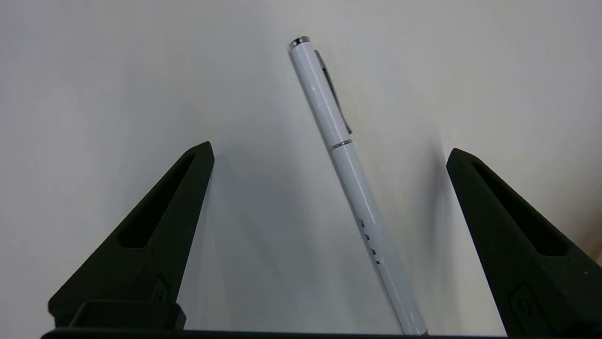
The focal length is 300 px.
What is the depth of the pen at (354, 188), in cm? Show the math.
Physical span ~ 1.2 cm
Endpoints: (344, 193), (368, 183)
Span in pixels = sqrt((368 - 344)**2 + (193 - 183)**2) = 26 px
Depth = focal length * physical span / span in pixels = 300 * 1.2 / 26 = 13.8 cm
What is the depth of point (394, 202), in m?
0.144
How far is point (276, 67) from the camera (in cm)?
14.3
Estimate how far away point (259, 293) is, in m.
0.136
